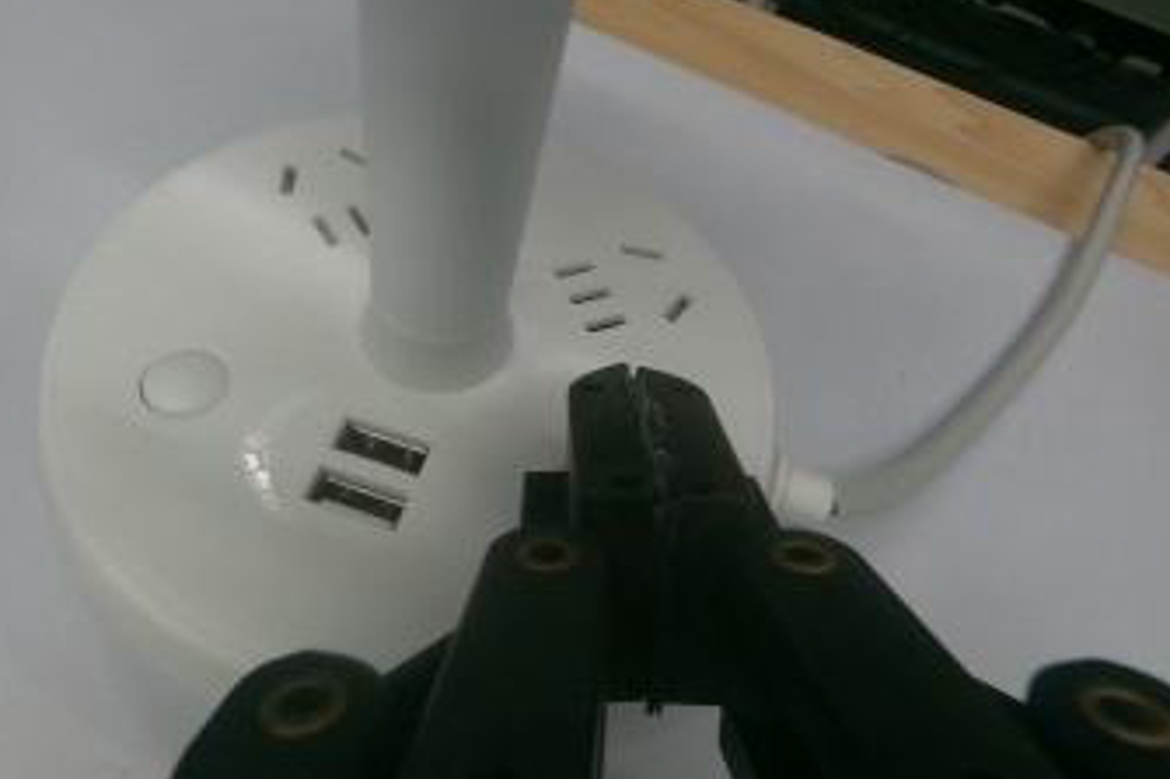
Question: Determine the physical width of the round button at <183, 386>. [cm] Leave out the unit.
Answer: 1.2

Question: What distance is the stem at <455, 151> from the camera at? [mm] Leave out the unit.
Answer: 85

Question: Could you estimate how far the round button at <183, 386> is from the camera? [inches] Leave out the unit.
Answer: 4.3

